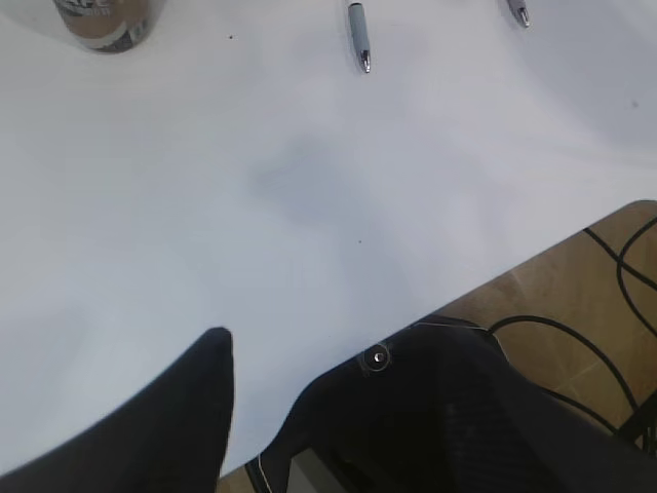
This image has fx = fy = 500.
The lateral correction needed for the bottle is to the left.
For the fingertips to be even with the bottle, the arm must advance 24 centimeters.
